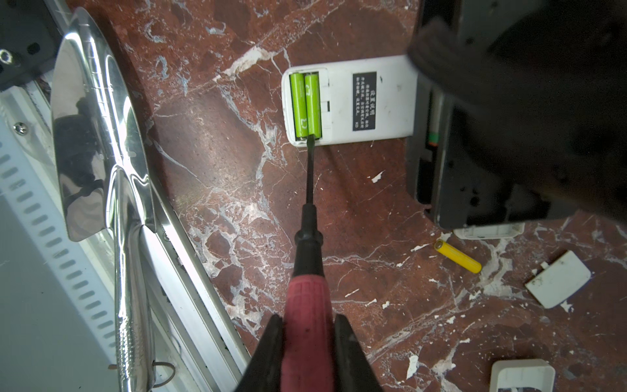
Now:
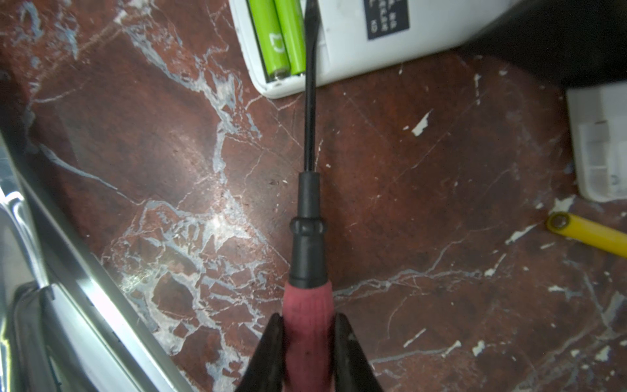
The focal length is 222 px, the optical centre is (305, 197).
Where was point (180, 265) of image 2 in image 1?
[226, 227]
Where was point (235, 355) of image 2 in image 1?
[248, 284]
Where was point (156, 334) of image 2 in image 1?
[204, 264]
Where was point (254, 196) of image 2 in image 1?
[276, 197]
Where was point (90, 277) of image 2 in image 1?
[171, 224]
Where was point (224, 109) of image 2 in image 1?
[268, 144]
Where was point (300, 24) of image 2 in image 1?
[318, 115]
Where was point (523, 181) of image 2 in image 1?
[426, 219]
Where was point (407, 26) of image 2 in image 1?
[373, 128]
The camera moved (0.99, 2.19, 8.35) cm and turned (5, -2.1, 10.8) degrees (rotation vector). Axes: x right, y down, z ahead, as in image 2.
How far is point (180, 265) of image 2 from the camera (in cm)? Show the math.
In image 1: (226, 227)
Lens distortion: small
Without the rotation = (226, 227) rotated by (-5, 2.1, -10.8) degrees = (242, 260)
Shift in x = 242 - 180 = 62 px
Pixels from centre = 242 - 305 = -63 px
Depth = (focal length × move right - pixels from centre × move ahead) / shift = (222 × 0.99 - (-63) × 8.35) / 62 = (219.78 - (-526.05)) / 62 = 745.83 / 62 = 12.0 cm
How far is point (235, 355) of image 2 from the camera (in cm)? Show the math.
In image 1: (248, 284)
Lens distortion: small, but non-square pixels can throw off triangulation
Depth by eye ≈ 12.5 cm
